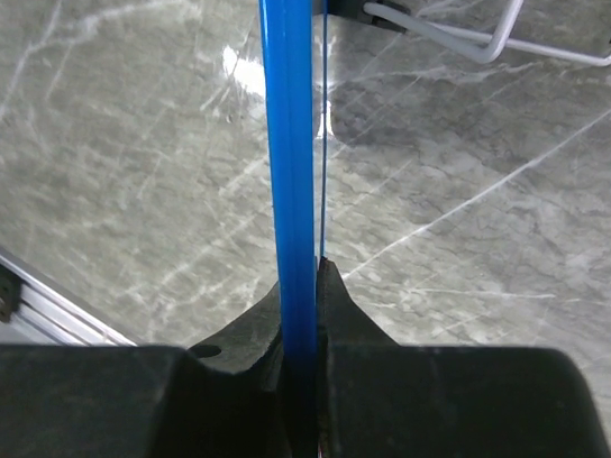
Prompt: Which is closest to the camera between pixel (184,112) and pixel (553,153)?
Response: Pixel (553,153).

Prompt: pixel (117,208) further from lens than pixel (411,101)
Response: Yes.

Prompt: If I'm looking through this camera, how far away is pixel (127,208)?
Response: 37.7 cm.

